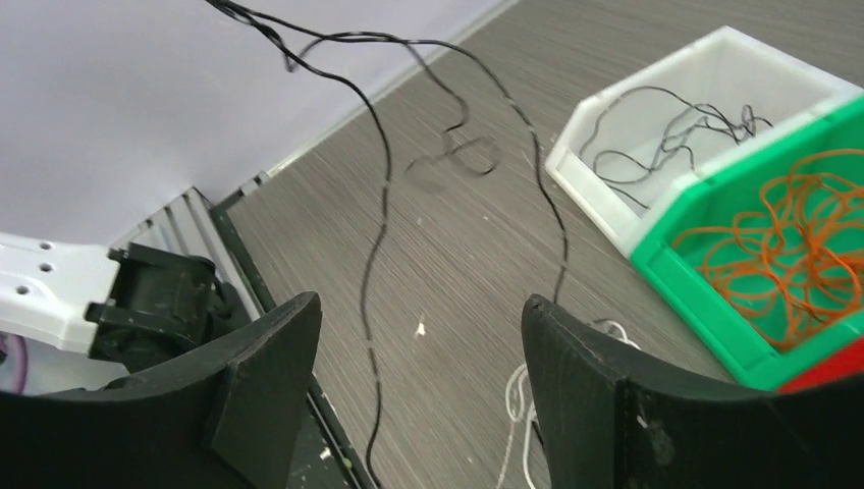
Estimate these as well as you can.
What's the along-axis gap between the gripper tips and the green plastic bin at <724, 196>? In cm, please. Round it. approximately 14 cm
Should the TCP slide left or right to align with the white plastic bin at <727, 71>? right
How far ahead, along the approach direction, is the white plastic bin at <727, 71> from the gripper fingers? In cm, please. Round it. approximately 27 cm
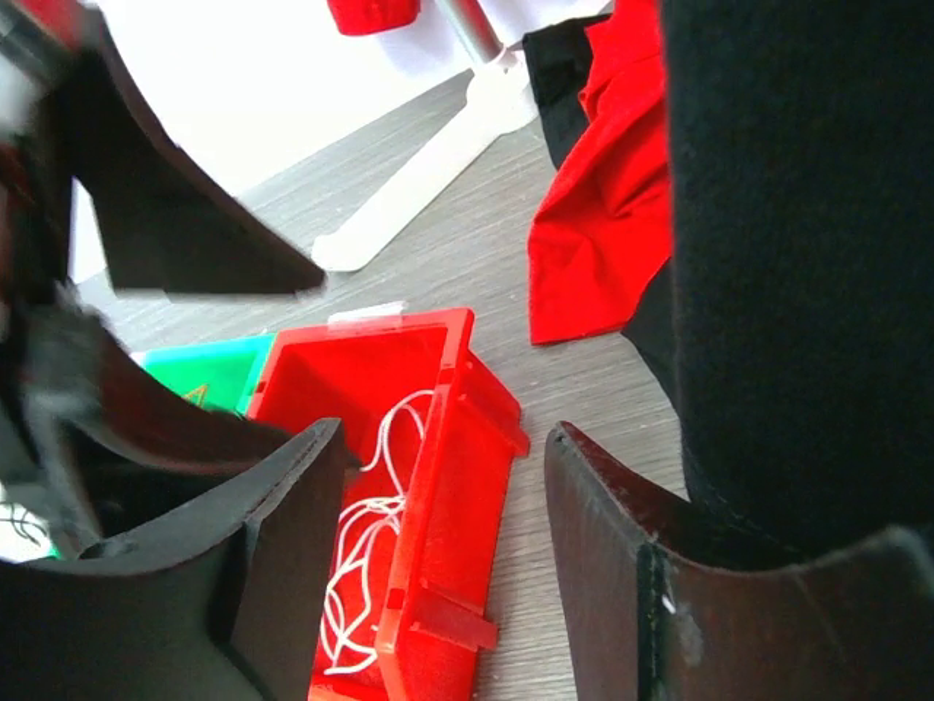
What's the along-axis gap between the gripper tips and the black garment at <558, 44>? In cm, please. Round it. approximately 35 cm
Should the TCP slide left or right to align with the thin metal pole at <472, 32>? right
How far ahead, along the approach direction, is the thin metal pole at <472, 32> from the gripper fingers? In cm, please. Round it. approximately 35 cm
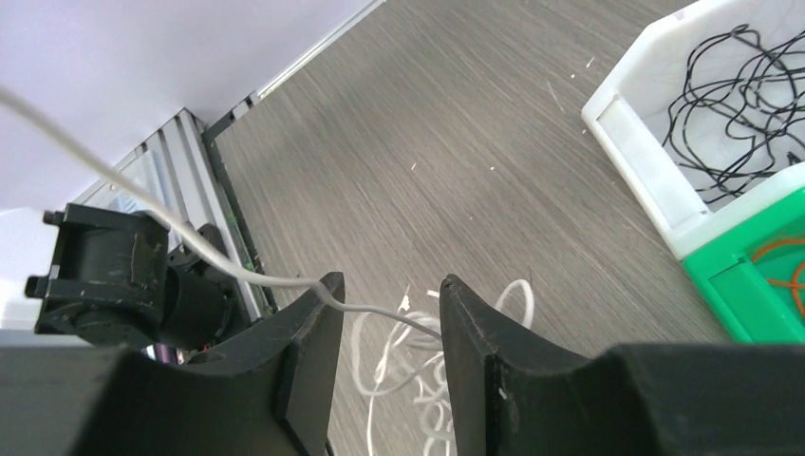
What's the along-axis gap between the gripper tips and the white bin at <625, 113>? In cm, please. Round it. approximately 14 cm
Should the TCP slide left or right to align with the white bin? right
